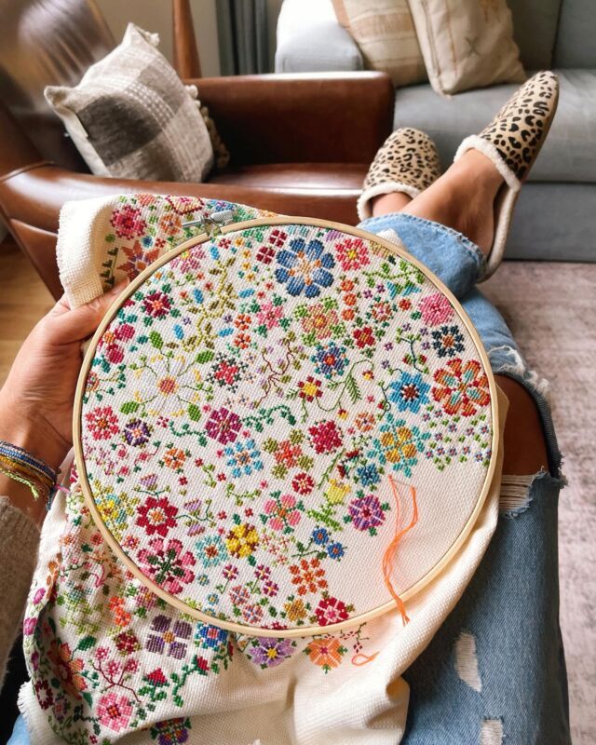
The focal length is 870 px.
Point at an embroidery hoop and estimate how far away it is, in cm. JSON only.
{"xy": [248, 627], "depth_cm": 54.8}
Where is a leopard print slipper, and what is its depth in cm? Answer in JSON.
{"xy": [515, 149], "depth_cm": 87.1}
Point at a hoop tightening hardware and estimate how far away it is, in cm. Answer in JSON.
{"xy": [212, 222], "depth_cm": 56.4}
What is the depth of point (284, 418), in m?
0.547
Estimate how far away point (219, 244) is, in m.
0.546
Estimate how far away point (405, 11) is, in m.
1.223
